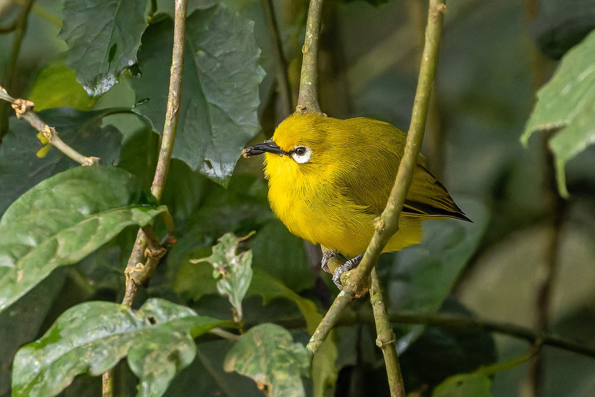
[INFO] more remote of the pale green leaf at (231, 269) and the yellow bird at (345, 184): the yellow bird
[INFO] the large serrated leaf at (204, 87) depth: 14 inches
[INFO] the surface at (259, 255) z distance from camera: 16 inches
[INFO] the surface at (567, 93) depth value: 10 inches
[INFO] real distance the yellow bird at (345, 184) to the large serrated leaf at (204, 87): 3 inches
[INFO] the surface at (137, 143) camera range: 16 inches
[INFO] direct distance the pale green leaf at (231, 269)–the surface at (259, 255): 3 inches
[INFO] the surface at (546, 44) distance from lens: 18 inches
